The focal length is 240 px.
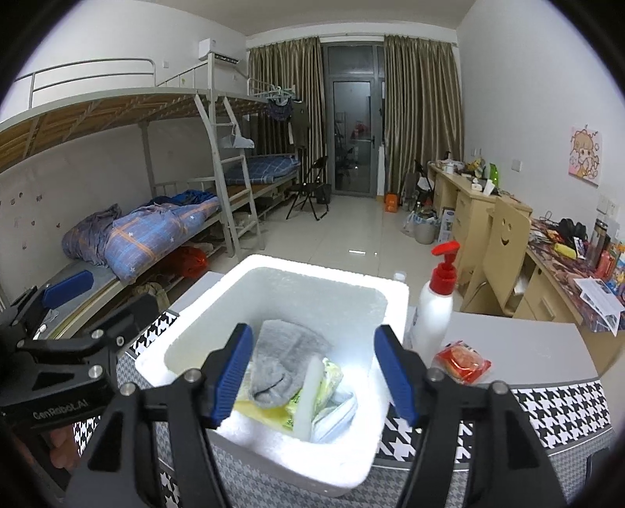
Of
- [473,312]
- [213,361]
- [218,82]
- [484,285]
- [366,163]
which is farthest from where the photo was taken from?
[366,163]

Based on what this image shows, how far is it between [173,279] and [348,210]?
7.654 ft

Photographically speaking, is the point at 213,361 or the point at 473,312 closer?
the point at 213,361

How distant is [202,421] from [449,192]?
2574mm

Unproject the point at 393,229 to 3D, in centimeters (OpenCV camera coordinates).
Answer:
(91.5, -41.1, 259.0)

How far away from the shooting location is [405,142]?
2926mm

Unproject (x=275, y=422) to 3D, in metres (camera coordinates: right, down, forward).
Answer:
(-0.039, 0.162, 0.209)

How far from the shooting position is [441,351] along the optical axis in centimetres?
32.0

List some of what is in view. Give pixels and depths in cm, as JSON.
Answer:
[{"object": "white foam box", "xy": [324, 273], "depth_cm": 23.1}, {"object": "grey sock", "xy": [281, 359], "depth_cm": 24.4}, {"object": "white foam strip", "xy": [307, 398], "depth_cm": 19.8}, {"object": "red packet", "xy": [462, 361], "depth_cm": 27.5}]

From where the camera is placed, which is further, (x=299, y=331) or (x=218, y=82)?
(x=218, y=82)

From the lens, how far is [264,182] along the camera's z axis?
2.80 m

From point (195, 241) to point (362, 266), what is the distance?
157.0 cm

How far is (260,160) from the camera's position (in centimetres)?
325.6

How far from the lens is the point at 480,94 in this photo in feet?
5.72

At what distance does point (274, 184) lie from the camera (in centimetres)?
282.6

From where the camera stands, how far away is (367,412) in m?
0.11

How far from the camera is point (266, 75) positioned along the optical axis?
292.2 centimetres

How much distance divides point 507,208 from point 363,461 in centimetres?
115.7
